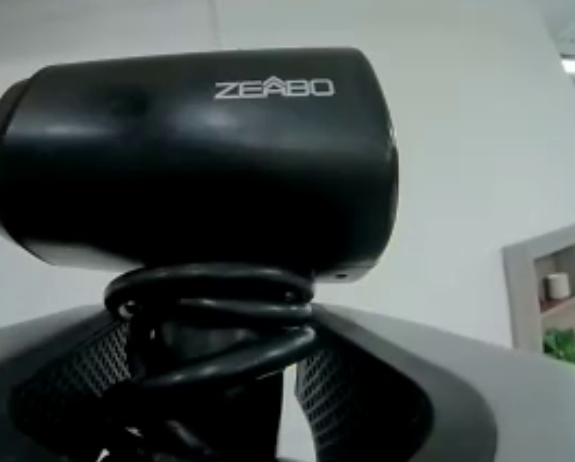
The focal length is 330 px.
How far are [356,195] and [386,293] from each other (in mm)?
1152

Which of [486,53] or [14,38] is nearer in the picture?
[14,38]

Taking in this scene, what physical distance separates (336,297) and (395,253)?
259 millimetres

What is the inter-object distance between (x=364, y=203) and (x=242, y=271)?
3.6 cm

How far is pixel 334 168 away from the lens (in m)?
0.08

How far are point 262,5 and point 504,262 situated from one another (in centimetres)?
146.4

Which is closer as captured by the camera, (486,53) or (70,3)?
(70,3)

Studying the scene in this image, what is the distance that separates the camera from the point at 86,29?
107.8 centimetres

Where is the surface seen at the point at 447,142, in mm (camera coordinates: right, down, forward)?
(658, -327, 1280)

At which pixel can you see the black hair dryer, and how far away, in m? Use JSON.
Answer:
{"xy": [188, 162], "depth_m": 0.078}

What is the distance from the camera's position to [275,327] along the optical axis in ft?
0.32

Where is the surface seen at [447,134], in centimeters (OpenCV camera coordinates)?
(66.6, -36.4, 128.5)

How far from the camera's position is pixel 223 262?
91 millimetres

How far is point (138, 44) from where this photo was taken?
1109 millimetres

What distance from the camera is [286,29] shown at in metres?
1.22

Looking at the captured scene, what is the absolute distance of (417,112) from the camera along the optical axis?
4.178 feet

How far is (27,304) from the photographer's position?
0.95m
